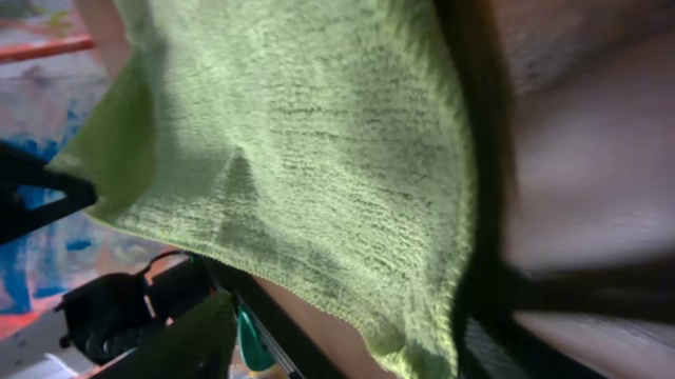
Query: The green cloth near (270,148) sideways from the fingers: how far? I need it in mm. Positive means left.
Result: +27
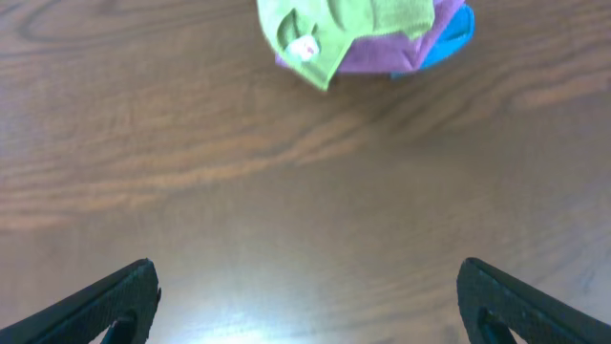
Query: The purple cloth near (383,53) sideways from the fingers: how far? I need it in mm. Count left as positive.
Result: -76
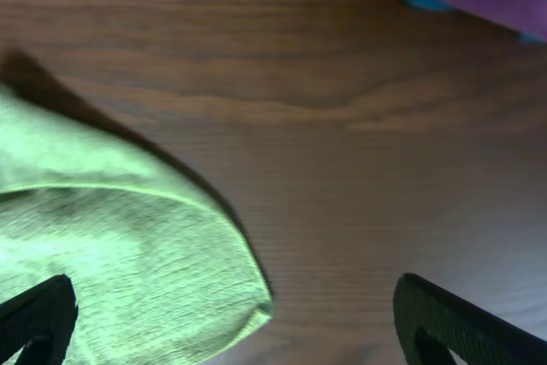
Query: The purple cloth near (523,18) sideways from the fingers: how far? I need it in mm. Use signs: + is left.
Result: -188
